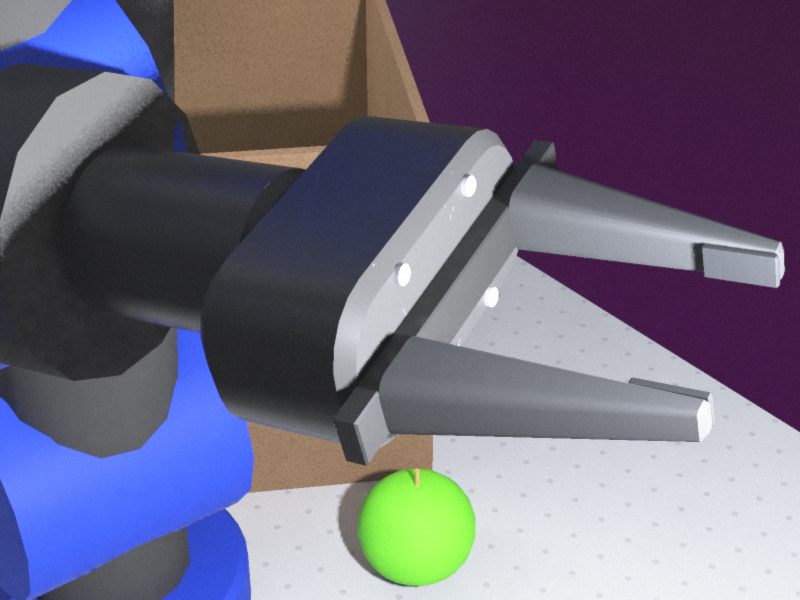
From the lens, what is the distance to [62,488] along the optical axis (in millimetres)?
628

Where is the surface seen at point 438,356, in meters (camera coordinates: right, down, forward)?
(0.008, 0.012, 0.301)

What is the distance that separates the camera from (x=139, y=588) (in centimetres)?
69.6

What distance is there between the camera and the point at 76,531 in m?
0.64

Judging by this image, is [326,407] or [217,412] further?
[217,412]

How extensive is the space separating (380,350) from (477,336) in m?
0.66

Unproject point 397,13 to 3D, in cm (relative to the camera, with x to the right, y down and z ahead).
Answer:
(-0.7, -80.4, 397.7)

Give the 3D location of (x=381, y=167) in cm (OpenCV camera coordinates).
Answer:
(-0.4, -3.1, 33.5)

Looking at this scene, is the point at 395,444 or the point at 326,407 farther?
the point at 395,444

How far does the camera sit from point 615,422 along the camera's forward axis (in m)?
0.28

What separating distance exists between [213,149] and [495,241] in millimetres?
674

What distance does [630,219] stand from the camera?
1.074 feet

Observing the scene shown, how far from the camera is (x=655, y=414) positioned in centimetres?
28.1

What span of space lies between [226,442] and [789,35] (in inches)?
136.06

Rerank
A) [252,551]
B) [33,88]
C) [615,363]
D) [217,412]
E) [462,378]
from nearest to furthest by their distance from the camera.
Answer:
[462,378] → [33,88] → [217,412] → [252,551] → [615,363]

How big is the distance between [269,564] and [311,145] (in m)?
0.33

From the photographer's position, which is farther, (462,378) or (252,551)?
(252,551)

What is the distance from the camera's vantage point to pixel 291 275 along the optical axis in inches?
12.19

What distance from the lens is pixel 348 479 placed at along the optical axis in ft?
2.74

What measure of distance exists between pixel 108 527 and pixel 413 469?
7.22 inches

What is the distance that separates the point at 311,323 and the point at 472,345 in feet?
2.16

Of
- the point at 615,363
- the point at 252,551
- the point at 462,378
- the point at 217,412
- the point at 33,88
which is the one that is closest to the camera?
the point at 462,378

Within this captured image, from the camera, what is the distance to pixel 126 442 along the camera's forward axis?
0.64 meters
